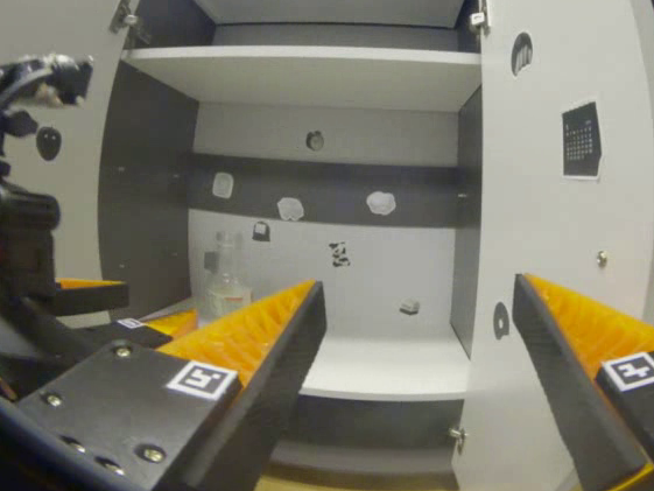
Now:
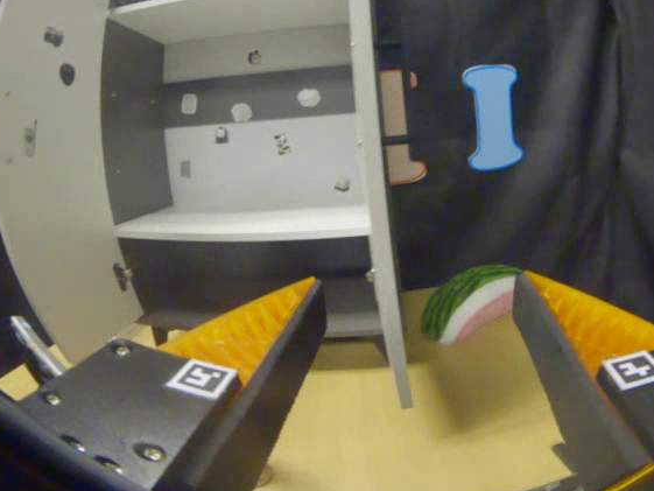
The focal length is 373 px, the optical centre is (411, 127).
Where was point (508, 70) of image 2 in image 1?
hidden
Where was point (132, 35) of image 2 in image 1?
[155, 86]
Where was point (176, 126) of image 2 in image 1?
[204, 209]
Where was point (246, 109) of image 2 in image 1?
[297, 205]
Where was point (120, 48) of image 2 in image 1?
[137, 105]
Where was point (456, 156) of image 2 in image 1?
hidden
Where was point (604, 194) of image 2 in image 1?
out of view
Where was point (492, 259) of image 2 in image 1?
hidden
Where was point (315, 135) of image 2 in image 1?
[383, 250]
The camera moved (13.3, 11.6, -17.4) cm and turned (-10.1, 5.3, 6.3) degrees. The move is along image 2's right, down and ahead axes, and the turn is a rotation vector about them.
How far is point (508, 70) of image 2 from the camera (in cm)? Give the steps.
In image 1: hidden, so can't triangulate
Estimated depth: about 99.8 cm
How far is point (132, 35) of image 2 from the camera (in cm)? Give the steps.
In image 1: (155, 86)
Lens distortion: too large to triangulate
Estimated depth: about 59.7 cm
